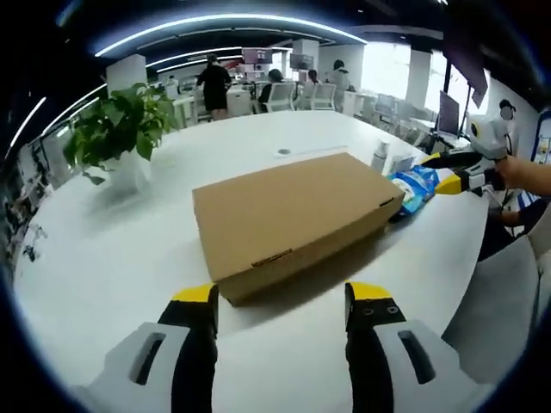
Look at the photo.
the depth at the spot at 379,206? Report lengths in m.
Answer: The spot at 379,206 sits about 0.22 m away.
How much farther than the spot at 277,124 is the spot at 384,101 from the camera? Report lengths in m.
Answer: My estimate is 2.75 m.
What distance separates the spot at 225,104 from the camera? Report lengths in m.
Answer: 2.42 m, roughly.
the camera and the spot at 294,293 more than 0.3 m apart?
Answer: no
